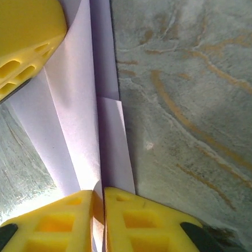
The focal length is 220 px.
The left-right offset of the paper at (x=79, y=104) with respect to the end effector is 0.8 cm left.
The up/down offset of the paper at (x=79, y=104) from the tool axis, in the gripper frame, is 3.6 cm up.
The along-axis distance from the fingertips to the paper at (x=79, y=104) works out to 1.9 cm.
